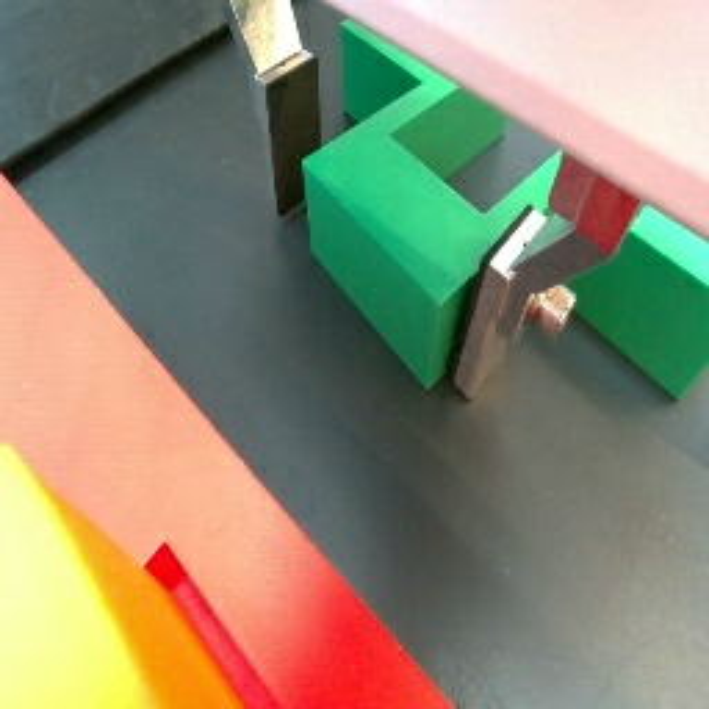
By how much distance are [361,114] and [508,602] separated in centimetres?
15.7

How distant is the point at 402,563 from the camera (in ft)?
0.359

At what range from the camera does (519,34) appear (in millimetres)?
61

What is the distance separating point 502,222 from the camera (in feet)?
0.411

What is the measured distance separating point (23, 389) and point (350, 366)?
0.086 m

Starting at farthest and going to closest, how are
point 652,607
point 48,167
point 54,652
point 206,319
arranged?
point 48,167
point 206,319
point 652,607
point 54,652

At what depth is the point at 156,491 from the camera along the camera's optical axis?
0.205ft

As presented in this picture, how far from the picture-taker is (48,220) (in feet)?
0.580

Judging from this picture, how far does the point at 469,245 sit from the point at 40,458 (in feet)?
0.335

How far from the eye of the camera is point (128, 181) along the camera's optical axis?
187mm

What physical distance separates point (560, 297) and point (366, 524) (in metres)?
0.071

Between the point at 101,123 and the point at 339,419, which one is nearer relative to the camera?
the point at 339,419

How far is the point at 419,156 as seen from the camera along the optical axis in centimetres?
15.8

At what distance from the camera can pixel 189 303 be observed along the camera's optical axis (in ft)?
0.500

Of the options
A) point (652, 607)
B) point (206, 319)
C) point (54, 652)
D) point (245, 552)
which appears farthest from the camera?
point (206, 319)

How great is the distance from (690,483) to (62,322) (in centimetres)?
15.2

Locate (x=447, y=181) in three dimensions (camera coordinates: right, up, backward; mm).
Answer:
(41, 54, -177)

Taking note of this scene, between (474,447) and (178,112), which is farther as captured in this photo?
(178,112)

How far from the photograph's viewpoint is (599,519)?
0.369 ft

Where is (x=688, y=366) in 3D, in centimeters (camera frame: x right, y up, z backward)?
(9.6, -0.2, -12.0)

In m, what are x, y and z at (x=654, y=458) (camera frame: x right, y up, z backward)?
(0.086, -0.021, -0.120)

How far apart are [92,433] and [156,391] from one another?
0.034 ft

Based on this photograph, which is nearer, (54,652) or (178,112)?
(54,652)
